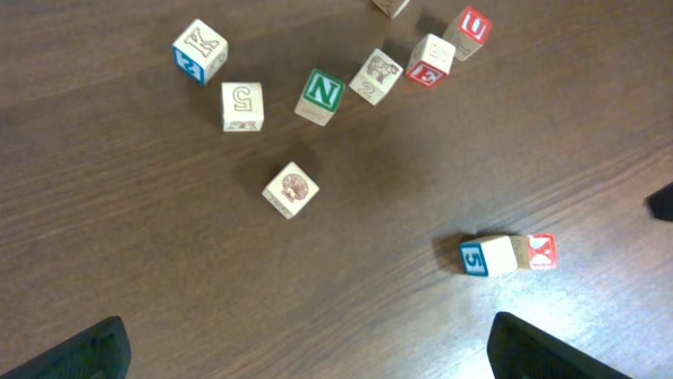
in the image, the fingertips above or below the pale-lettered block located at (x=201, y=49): Below.
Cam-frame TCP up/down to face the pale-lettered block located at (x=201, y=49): Up.
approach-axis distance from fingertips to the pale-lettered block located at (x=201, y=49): 233 millimeters.
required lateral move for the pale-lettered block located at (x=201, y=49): Left.
